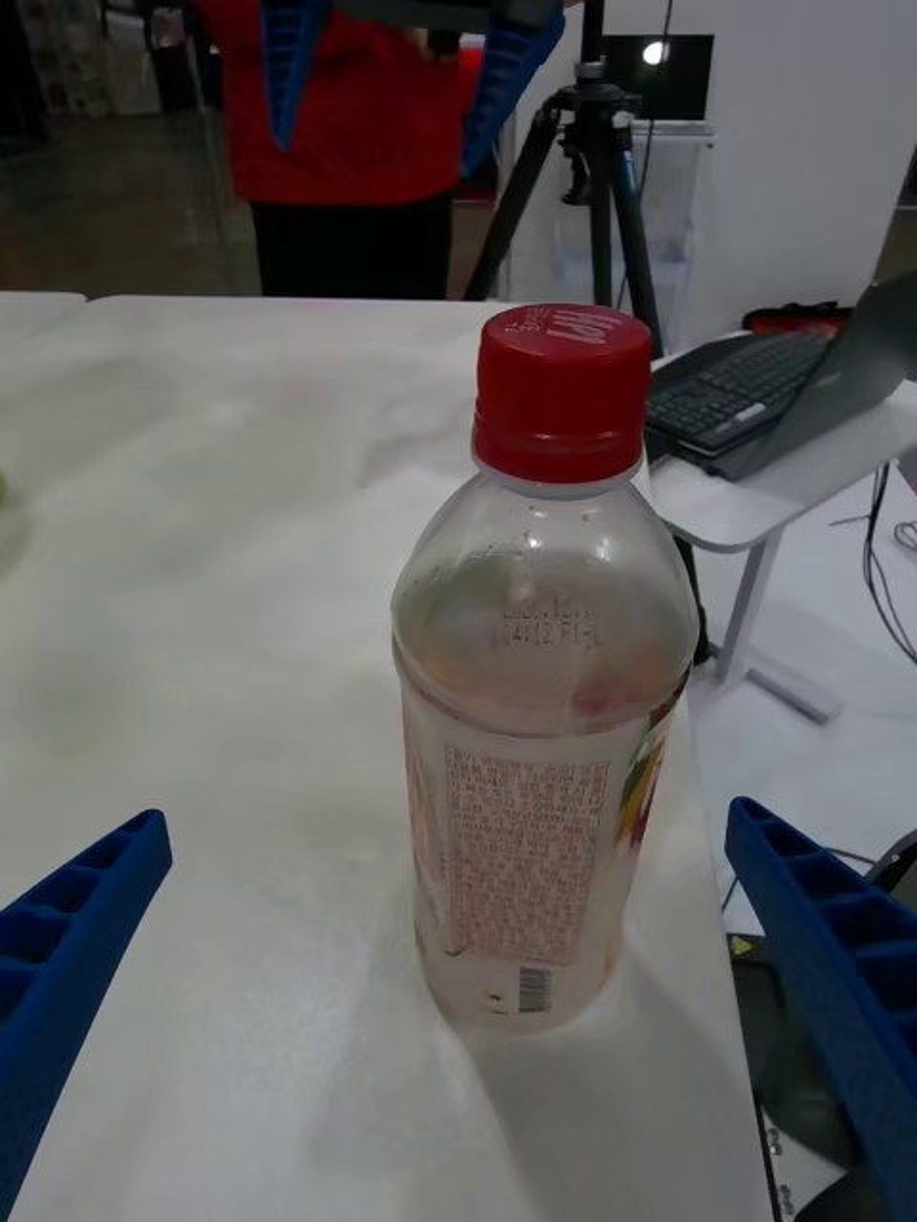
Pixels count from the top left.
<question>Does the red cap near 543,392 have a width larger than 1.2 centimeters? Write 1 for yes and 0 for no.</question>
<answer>1</answer>
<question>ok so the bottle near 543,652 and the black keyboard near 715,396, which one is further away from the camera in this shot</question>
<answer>The black keyboard.</answer>
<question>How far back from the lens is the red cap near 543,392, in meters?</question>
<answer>0.123 meters.</answer>
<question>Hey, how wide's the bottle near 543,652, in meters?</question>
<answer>0.060 meters.</answer>
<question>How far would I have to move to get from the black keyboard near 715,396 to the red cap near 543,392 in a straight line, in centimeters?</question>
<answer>92.3 centimeters.</answer>
